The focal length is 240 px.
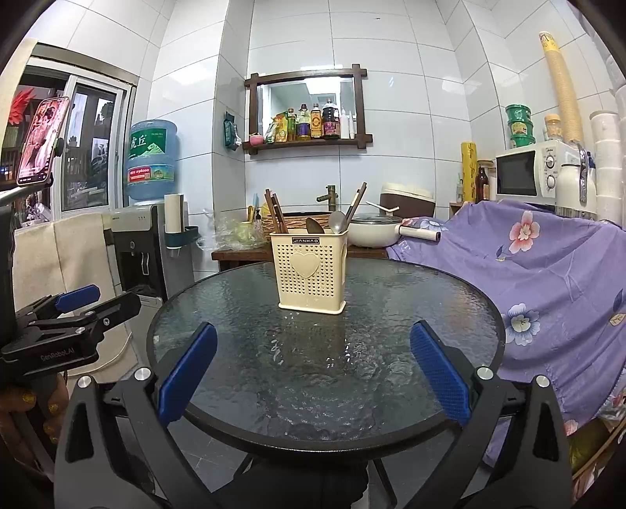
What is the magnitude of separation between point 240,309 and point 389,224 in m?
0.72

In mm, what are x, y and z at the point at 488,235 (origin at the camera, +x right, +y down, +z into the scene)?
(744, -75, 822)

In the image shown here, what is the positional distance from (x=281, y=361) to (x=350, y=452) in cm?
17.5

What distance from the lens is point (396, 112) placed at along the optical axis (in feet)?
4.06

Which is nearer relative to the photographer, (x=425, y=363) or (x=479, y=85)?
(x=425, y=363)

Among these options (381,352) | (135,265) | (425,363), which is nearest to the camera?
(425,363)

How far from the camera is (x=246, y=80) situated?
1.26 m

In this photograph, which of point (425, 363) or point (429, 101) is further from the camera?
point (429, 101)

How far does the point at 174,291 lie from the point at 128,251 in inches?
11.88

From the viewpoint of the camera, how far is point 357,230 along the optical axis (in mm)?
1003

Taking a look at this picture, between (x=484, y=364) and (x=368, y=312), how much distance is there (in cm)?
25.2

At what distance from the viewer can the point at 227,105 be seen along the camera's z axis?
3.627ft

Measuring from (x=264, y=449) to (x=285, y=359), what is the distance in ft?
0.52

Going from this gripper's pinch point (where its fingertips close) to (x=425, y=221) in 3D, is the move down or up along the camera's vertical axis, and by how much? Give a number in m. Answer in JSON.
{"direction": "up", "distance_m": 0.170}

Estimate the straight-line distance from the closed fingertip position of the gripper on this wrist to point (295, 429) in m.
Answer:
0.16

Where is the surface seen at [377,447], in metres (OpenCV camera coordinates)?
(0.061, 0.184, 0.166)

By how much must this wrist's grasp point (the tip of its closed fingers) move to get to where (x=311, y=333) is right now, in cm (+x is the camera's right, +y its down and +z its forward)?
(-0.4, 10.2, 26.7)

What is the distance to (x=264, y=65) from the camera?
1.25 m

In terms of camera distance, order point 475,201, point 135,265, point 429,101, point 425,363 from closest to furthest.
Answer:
point 425,363
point 135,265
point 475,201
point 429,101

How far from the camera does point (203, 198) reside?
108.7 centimetres

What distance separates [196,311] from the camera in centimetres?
47.7

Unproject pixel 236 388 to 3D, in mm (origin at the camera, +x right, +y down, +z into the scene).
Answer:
(-97, 171, 260)

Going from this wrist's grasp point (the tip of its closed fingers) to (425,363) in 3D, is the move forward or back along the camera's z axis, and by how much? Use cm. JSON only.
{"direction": "back", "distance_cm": 3.4}

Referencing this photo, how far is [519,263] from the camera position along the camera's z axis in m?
0.59

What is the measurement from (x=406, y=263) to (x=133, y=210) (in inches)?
44.98

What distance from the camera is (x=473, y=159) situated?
106.3 centimetres
